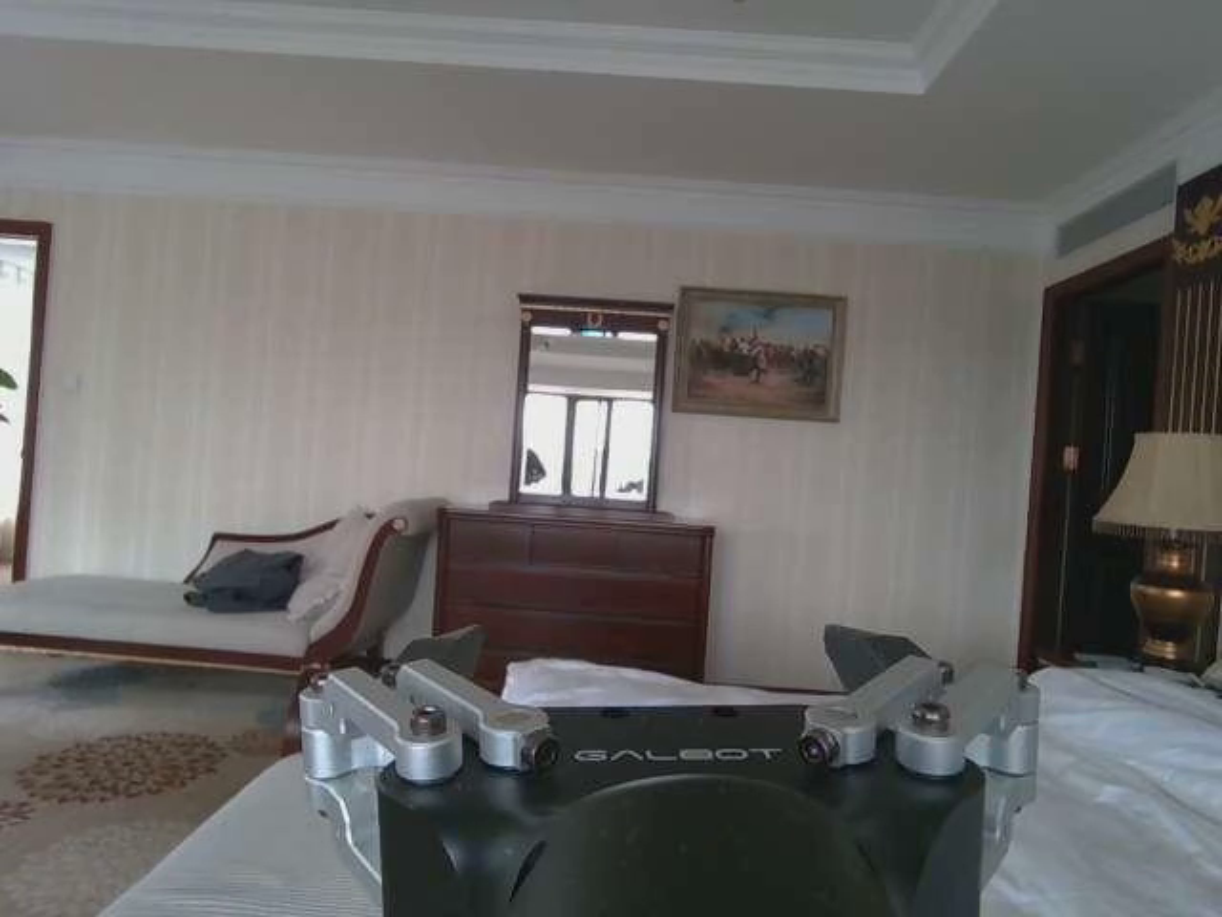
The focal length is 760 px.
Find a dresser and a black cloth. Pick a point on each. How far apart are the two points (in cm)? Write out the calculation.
Dresser: pixel (575, 583), depth: about 315.0 cm
Black cloth: pixel (252, 581), depth: about 303.9 cm
Difference across the image: about 130.3 cm
Depth difference = 315.0 - 303.9 = 11.1 cm
Total distance = sqrt(difference across the image^2 + depth difference^2) = sqrt(130.3^2 + 11.1^2) = 130.8 cm
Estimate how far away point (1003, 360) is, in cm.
360.7
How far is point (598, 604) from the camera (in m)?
3.15
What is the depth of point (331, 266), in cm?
361.5
